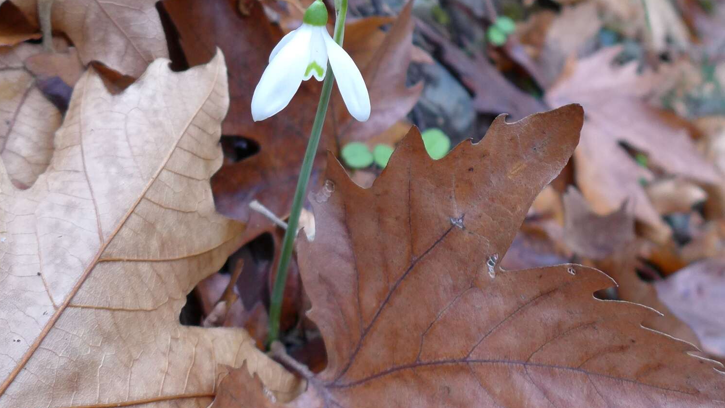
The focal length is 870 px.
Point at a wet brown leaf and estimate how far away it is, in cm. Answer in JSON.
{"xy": [626, 125], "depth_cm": 47.2}
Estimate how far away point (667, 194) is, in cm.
47.1
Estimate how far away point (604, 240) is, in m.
0.382
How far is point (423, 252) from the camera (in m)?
0.255
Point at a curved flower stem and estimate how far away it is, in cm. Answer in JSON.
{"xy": [310, 148], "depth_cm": 25.1}
